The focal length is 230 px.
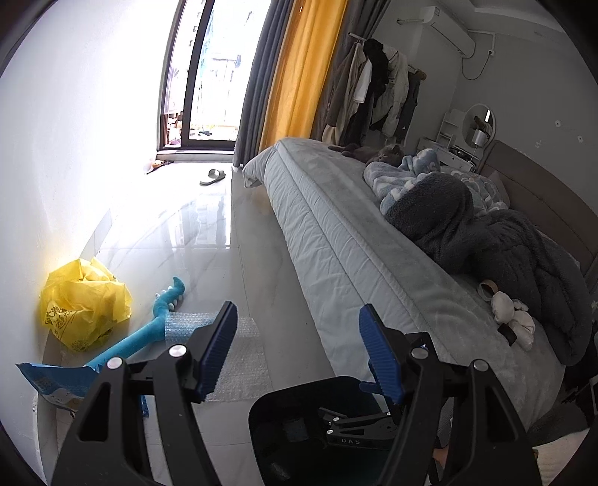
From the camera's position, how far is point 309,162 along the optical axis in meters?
0.79

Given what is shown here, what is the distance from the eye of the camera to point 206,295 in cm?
76.8

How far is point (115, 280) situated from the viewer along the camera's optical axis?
25.62 inches

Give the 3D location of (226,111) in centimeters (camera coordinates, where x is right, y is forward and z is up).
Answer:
(-64.6, 176.1, 123.7)

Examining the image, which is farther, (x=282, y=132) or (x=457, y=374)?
(x=282, y=132)

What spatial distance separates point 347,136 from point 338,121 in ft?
0.47

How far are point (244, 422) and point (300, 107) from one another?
78.37 inches

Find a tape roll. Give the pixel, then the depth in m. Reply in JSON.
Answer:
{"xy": [488, 288], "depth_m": 0.374}

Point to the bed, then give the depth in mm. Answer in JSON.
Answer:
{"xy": [358, 246], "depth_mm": 462}

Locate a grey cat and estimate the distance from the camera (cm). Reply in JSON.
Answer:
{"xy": [385, 153], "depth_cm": 84.7}

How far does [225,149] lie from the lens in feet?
6.25

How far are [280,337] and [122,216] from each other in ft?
3.49

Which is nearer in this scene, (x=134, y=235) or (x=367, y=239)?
(x=367, y=239)

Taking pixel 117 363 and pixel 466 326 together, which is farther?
pixel 466 326

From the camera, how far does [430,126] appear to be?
2.07m

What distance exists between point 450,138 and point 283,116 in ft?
6.28

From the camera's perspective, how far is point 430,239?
422 mm

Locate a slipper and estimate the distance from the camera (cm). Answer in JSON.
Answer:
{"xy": [212, 176], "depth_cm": 152.6}

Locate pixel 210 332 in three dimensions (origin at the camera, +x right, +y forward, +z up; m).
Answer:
(-0.037, 0.089, -0.036)

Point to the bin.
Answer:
(299,429)

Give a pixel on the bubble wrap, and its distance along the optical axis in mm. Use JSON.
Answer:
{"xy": [239, 359], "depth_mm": 611}

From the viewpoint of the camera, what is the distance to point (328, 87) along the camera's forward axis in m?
1.51

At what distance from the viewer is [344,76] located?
1.32m
